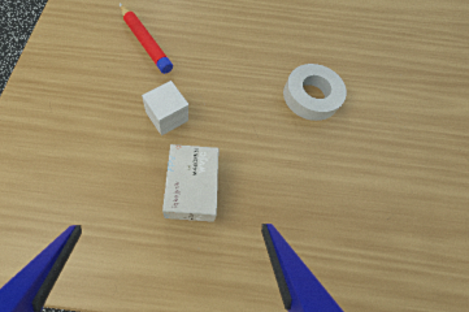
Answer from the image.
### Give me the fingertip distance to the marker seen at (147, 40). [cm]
Around 28.4 centimetres.

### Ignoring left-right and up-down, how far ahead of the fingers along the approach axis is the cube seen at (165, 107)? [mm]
Around 189 millimetres.

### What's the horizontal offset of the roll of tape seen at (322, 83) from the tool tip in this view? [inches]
6.1 inches to the right.

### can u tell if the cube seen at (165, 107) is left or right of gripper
Left.

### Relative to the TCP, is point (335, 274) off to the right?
Yes.

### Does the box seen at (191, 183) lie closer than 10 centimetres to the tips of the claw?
No.

